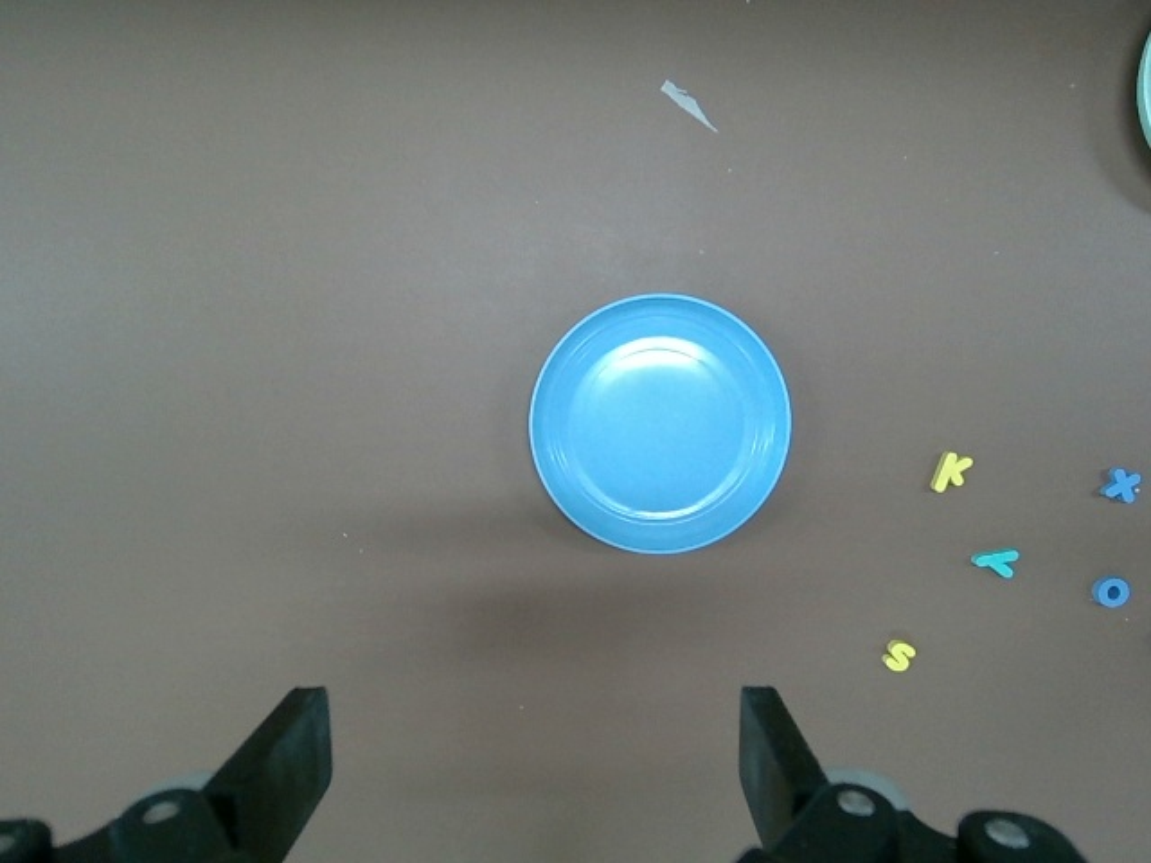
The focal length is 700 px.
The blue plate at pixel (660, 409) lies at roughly 54.6 cm from the camera.
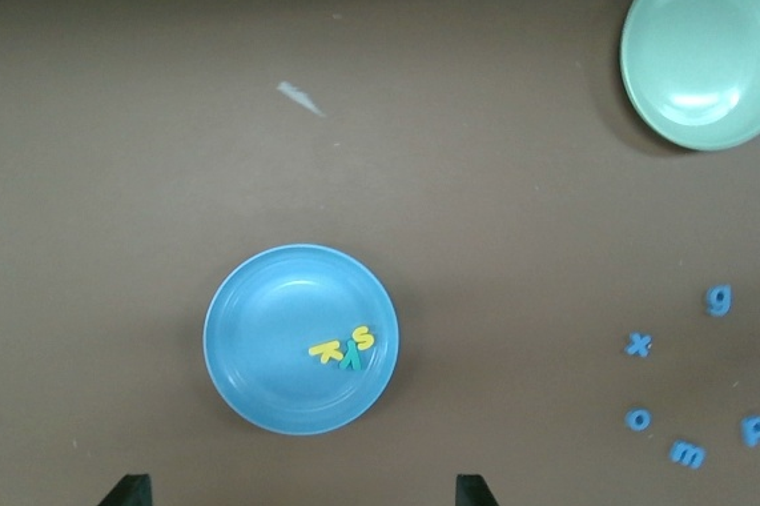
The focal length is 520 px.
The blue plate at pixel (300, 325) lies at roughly 54.3 cm from the camera.
